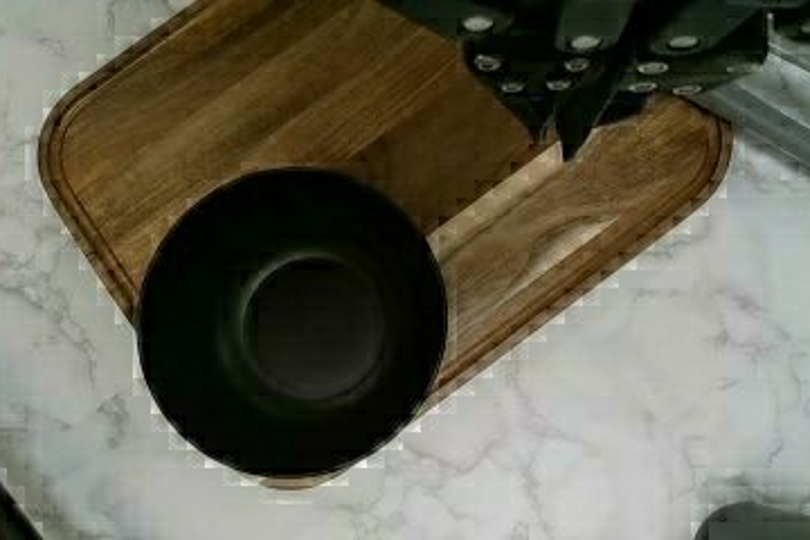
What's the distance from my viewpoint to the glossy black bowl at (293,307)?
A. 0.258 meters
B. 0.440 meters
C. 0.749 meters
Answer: B. 0.440 meters
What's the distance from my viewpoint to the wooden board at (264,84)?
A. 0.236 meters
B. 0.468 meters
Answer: B. 0.468 meters
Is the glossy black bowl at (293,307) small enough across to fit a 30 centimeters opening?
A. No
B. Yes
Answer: B. Yes
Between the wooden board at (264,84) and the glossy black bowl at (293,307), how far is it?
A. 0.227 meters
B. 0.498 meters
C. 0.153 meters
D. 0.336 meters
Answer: C. 0.153 meters
